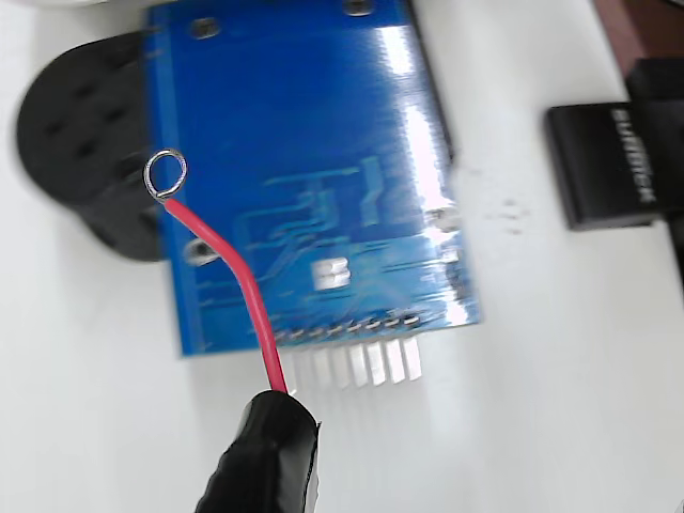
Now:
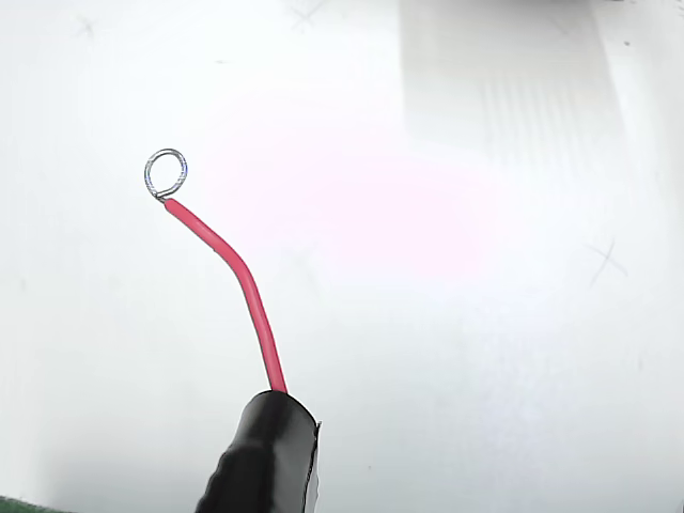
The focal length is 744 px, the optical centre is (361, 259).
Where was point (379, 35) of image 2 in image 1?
[153, 349]
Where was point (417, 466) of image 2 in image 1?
out of view
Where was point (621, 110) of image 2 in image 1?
[421, 405]
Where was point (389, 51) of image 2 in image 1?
[165, 371]
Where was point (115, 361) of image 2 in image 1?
out of view
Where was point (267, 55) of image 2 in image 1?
[54, 385]
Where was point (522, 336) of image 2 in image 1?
out of view
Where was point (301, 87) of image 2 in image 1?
[92, 425]
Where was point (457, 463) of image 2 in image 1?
out of view
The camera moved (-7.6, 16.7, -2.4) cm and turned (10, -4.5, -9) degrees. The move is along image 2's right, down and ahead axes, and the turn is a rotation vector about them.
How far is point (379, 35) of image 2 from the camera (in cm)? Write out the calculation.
In image 1: (153, 349)
Lens distortion: too large to triangulate
Estimated depth ≈ 30.0 cm
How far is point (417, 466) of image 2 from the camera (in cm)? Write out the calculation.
In image 1: out of view, so can't triangulate
Estimated depth ≈ 22.7 cm
